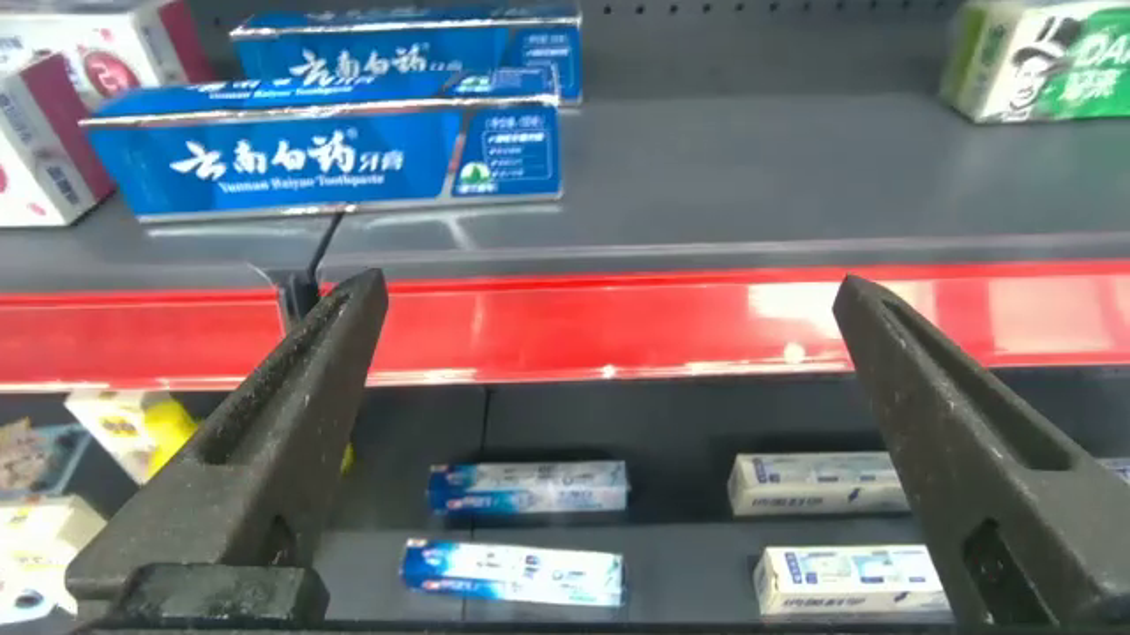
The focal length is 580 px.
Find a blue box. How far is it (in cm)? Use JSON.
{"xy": [276, 147], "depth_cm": 22.5}
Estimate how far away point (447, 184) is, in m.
0.236
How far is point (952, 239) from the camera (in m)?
0.220
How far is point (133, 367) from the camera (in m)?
0.217
